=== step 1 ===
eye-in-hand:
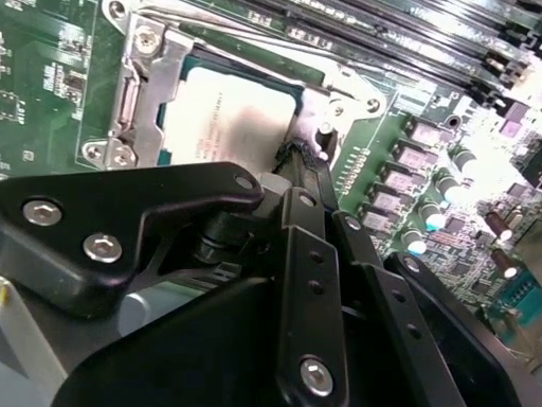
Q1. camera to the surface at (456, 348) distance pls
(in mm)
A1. approx. 104 mm

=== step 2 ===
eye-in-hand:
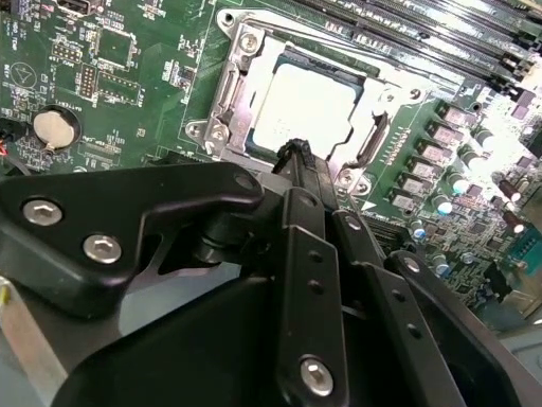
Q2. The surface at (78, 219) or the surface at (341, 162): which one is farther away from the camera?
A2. the surface at (341, 162)

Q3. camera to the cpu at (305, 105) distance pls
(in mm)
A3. approx. 198 mm

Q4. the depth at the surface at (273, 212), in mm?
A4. approx. 119 mm

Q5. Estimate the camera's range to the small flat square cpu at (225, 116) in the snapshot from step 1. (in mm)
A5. approx. 150 mm

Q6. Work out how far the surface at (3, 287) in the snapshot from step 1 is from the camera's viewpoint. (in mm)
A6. approx. 74 mm

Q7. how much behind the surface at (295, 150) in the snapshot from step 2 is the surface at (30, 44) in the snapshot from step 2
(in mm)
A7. approx. 34 mm

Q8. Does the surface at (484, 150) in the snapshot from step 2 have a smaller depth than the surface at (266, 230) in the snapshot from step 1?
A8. no

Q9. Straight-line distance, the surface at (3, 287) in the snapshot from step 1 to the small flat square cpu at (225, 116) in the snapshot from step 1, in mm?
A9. approx. 95 mm

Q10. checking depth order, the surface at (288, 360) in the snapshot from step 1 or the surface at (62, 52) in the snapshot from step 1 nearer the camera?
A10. the surface at (288, 360) in the snapshot from step 1

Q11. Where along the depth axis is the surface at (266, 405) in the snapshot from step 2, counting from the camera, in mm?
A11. approx. 64 mm

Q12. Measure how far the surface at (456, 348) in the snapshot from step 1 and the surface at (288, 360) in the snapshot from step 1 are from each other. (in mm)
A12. approx. 60 mm

